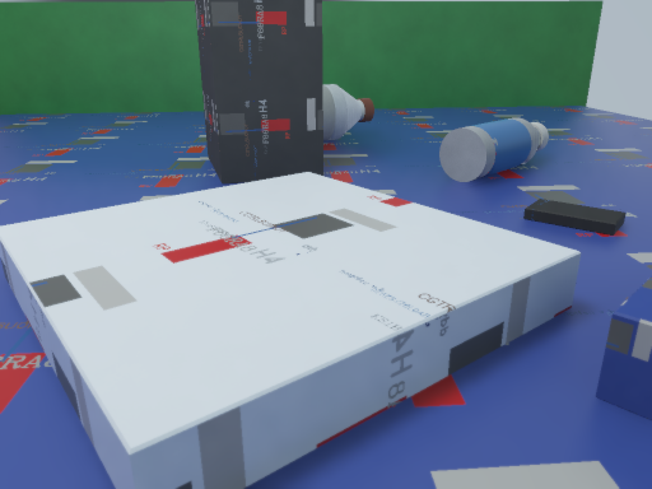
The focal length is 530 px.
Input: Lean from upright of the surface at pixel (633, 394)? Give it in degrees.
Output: Around 0°.
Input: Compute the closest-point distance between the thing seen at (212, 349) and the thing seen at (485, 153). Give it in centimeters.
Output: Around 15 cm.
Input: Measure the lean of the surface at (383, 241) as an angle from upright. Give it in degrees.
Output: Around 90°.
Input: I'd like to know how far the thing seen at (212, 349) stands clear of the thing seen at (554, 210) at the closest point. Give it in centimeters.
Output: Around 10 cm.
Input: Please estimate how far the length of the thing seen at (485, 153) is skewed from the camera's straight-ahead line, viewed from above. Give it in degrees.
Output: Around 46°.
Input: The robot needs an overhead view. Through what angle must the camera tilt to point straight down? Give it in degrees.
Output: Around 69°.
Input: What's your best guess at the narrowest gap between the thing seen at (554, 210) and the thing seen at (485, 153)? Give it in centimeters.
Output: Around 7 cm.
